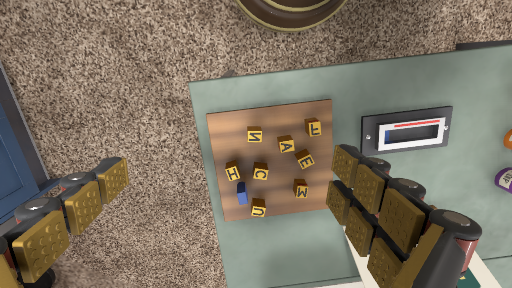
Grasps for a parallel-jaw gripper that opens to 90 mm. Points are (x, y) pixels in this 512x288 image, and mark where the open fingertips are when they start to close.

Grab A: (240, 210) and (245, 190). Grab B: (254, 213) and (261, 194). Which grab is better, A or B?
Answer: B

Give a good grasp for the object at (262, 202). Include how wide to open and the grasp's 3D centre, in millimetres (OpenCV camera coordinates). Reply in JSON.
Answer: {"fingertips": [[254, 216], [262, 191]], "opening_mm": 53, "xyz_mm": [4, 105, 440]}

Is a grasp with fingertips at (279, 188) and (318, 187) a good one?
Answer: Yes

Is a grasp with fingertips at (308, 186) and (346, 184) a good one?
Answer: No

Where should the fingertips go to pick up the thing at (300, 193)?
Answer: [[287, 186], [310, 187]]

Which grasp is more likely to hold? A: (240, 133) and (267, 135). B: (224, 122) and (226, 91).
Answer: A

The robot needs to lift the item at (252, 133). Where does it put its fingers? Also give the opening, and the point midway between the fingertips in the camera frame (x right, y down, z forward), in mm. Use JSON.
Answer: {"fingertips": [[240, 132], [267, 132]], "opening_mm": 42, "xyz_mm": [-3, -19, 397]}

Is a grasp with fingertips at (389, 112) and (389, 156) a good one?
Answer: Yes

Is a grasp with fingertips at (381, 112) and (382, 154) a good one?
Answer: No

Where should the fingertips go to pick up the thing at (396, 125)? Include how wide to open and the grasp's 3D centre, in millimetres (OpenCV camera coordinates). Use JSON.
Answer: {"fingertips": [[405, 152], [409, 112]], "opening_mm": 69, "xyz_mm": [251, -18, 417]}

